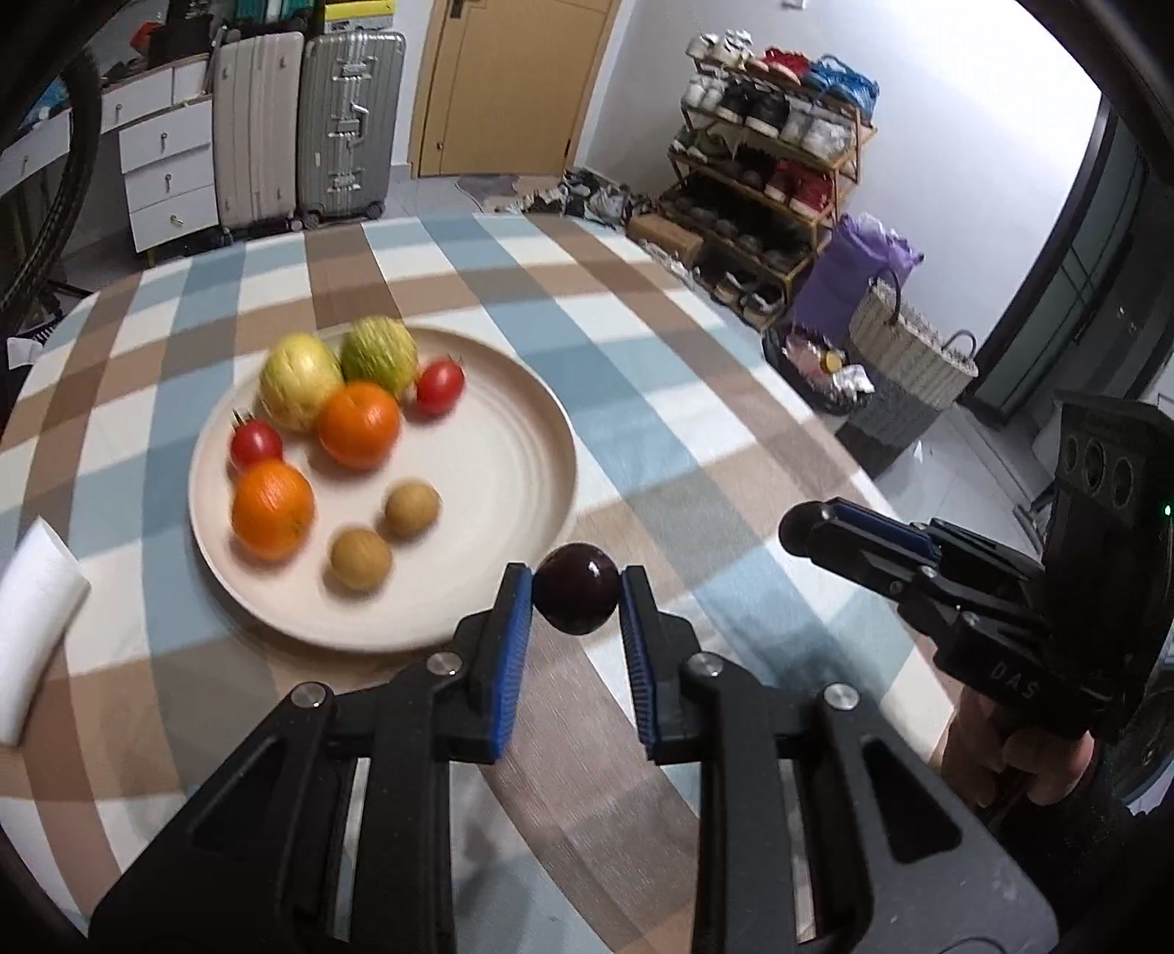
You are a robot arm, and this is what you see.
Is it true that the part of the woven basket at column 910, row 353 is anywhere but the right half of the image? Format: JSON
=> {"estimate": "no"}
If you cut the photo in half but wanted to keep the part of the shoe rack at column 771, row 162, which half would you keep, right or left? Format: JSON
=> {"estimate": "right"}
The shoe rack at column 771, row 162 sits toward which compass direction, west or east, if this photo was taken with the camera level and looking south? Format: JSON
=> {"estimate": "west"}
